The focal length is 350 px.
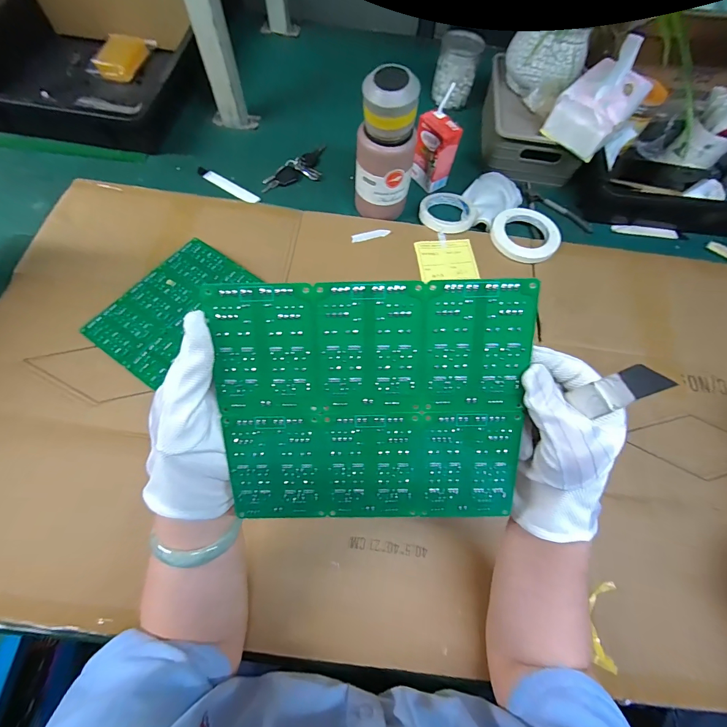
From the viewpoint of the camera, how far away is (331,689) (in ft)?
0.969

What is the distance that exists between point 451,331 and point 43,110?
82.1 centimetres

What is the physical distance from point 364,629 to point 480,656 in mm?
123

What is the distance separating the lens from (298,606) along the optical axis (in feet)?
1.223

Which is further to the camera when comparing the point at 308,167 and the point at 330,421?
the point at 308,167

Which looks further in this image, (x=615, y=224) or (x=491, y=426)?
(x=615, y=224)

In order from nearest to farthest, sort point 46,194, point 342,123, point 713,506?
point 713,506 → point 46,194 → point 342,123

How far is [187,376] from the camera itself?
0.219 metres

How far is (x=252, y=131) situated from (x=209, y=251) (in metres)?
0.327

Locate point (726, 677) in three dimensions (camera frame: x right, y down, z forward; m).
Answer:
(0.467, 0.403, 0.445)

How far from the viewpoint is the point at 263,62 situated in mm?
755

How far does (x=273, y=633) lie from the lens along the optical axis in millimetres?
359

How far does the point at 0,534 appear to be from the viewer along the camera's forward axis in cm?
45.9

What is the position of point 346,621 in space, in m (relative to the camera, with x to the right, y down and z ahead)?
(-0.019, 0.277, 0.371)

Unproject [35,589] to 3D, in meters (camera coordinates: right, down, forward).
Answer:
(-0.449, 0.310, 0.473)

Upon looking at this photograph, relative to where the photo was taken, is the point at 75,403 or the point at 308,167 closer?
the point at 75,403

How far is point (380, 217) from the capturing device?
0.611 metres

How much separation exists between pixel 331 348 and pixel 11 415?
0.528m

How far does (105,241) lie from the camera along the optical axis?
1.803 feet

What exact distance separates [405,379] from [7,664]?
62.5cm

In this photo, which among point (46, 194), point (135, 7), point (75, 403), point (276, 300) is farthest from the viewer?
point (135, 7)

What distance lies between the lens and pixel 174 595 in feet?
0.927

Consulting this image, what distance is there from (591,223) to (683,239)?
169mm
